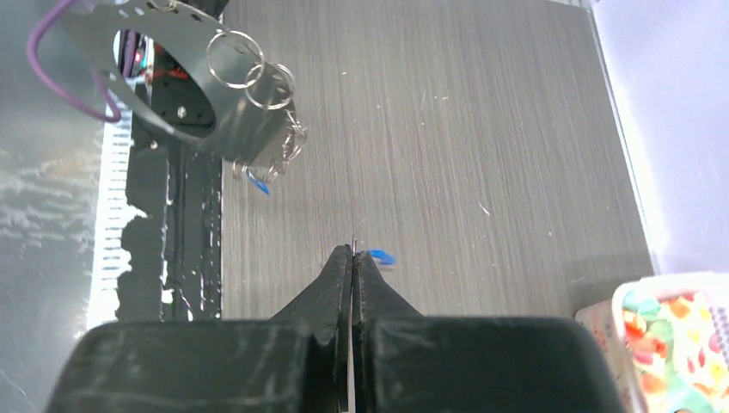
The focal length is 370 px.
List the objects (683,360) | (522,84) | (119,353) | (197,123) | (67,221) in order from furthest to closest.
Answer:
(522,84) → (683,360) → (197,123) → (67,221) → (119,353)

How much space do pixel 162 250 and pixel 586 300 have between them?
0.607m

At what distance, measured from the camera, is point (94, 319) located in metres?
0.380

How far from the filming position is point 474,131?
592 mm

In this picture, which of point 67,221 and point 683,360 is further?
point 683,360

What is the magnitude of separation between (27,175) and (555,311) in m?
0.696

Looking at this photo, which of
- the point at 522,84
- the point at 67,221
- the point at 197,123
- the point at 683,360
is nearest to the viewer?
the point at 67,221

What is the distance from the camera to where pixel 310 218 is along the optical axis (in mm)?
478

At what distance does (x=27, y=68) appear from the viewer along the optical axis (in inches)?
16.43

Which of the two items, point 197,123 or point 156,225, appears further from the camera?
point 197,123

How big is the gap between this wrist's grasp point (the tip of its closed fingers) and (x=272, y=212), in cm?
33.3

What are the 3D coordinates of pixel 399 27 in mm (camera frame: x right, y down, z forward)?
(63, -297, 597)

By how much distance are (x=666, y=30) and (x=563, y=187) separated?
0.345 meters

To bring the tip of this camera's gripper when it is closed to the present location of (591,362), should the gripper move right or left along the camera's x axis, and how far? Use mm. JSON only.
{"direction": "right", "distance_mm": 23}

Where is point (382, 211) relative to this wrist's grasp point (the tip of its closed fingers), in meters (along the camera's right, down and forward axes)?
(0.034, -0.018, 0.361)

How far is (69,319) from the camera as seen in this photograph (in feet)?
1.226

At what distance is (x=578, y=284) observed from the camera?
0.581 metres

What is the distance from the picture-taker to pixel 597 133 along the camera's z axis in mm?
676

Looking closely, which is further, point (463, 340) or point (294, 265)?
point (294, 265)

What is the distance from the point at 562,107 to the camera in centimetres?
66.5

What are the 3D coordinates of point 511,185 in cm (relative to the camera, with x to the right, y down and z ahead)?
(23.9, -4.1, 58.7)

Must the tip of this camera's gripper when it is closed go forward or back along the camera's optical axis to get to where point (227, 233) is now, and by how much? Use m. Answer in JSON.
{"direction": "forward", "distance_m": 0.294}

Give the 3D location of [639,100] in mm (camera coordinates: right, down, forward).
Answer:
(527, -209, 694)

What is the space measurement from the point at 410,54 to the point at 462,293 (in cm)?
37.7

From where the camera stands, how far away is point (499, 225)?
1.846ft

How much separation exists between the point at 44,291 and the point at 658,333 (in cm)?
68.0

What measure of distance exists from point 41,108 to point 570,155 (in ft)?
2.489
